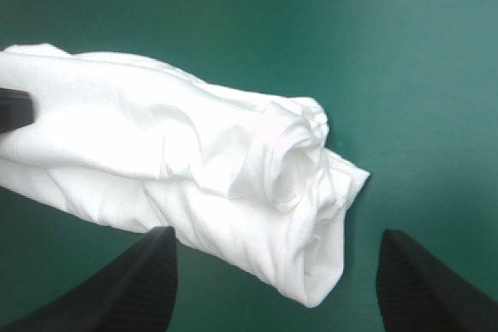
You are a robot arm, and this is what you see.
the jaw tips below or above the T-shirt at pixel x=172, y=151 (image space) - Below.
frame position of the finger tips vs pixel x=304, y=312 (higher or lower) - Higher.
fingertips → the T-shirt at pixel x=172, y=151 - 12.9 centimetres.
